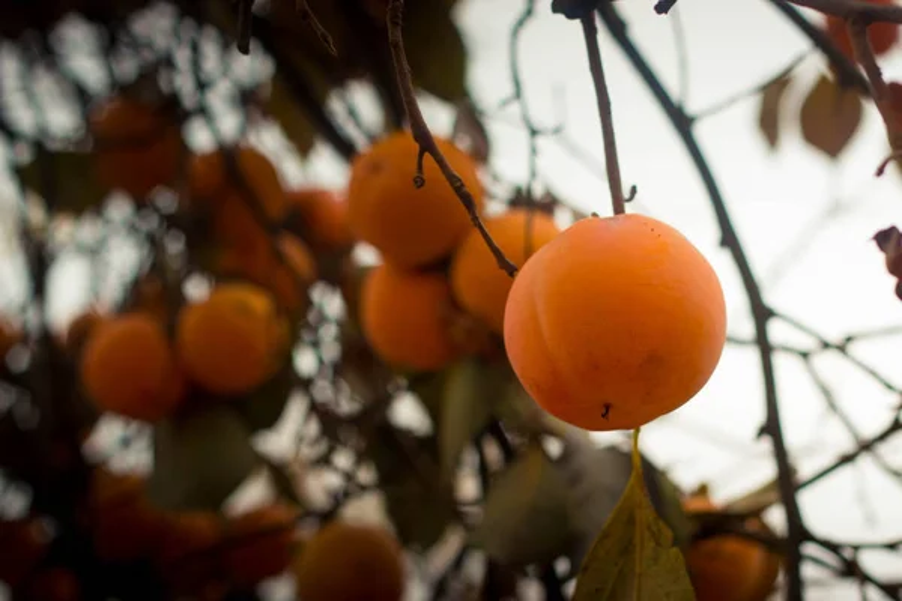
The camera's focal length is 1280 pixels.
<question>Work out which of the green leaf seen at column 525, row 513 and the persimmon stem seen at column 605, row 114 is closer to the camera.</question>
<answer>persimmon stem</answer>
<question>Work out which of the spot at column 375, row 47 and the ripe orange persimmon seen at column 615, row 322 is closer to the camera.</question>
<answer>ripe orange persimmon seen at column 615, row 322</answer>
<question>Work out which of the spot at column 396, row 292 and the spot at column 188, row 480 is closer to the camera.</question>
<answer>spot at column 396, row 292</answer>
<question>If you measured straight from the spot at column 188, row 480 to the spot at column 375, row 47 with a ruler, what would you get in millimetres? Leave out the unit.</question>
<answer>294</answer>
